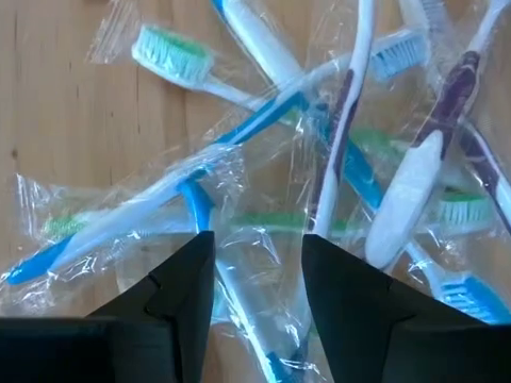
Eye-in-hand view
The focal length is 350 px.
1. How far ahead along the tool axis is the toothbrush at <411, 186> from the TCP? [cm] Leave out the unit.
2.7
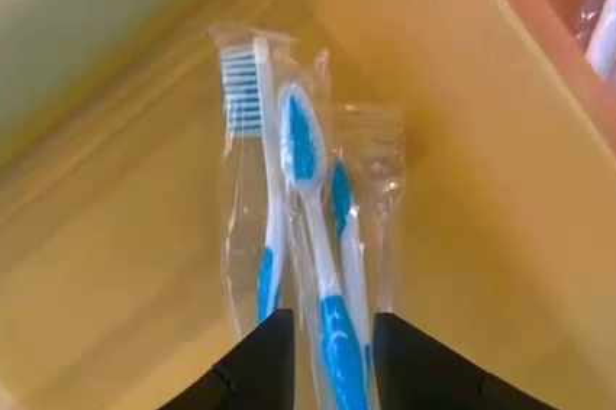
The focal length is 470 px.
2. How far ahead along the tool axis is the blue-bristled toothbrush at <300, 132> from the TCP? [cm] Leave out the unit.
4.1
